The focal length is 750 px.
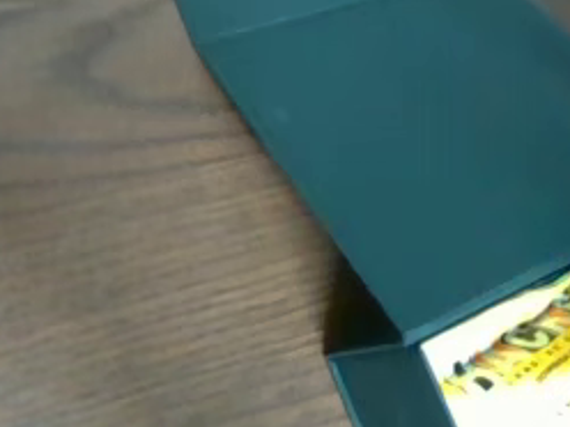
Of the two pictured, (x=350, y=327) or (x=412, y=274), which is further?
(x=350, y=327)

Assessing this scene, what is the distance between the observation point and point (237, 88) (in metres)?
0.355

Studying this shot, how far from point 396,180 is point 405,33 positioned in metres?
0.105

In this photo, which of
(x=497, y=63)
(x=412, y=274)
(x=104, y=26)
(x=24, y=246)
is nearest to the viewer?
(x=412, y=274)

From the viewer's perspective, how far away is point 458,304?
11.69 inches

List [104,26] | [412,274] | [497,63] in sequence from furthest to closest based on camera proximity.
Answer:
[497,63], [104,26], [412,274]

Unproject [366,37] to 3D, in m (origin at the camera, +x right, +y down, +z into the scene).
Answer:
(0.043, -0.093, 0.390)

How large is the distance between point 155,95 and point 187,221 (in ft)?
0.210

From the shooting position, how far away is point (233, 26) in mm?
379

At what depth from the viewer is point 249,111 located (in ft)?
1.137

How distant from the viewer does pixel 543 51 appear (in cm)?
40.3

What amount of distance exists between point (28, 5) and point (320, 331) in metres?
0.209

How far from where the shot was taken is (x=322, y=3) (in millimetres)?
401

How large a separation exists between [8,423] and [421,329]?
17.0cm

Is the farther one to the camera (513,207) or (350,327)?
(350,327)

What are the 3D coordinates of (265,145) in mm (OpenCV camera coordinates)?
(-9, -31, 336)

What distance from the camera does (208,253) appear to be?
35.1 cm

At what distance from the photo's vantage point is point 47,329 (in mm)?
319

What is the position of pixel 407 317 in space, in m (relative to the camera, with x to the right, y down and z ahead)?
(0.047, 0.039, 0.290)

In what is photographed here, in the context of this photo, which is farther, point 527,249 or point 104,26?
point 104,26

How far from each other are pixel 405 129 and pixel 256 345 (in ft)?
0.400

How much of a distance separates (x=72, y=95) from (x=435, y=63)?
7.21 inches

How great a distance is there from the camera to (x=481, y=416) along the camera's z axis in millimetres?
320
